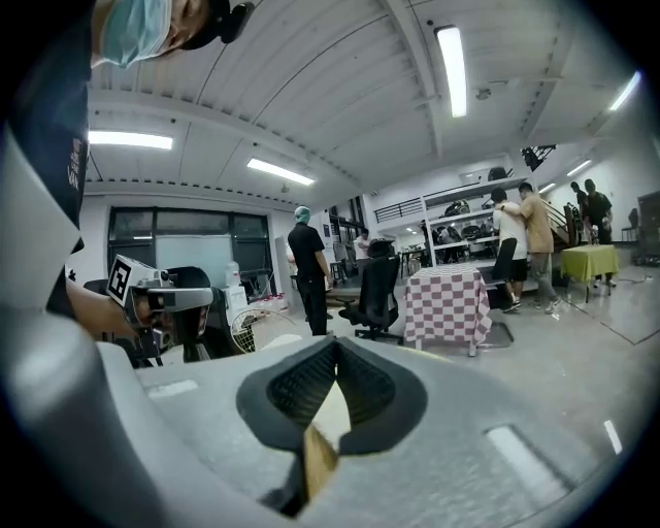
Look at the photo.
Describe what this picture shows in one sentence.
A wide fisheye view shows a gripper's dark jaws in the foreground and a masked person nearby, with other people standing around a bright indoor workspace with tables, chairs and shelves.

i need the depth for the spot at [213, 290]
roughly 0.20 metres

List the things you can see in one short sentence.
There are several people, an office chair, cloth-covered tables, shelves, windows, ceiling lights and a gripper.

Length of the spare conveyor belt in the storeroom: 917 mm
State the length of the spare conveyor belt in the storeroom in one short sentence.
The spare conveyor belt is 917 mm long.

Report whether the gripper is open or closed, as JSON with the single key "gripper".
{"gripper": "closed"}

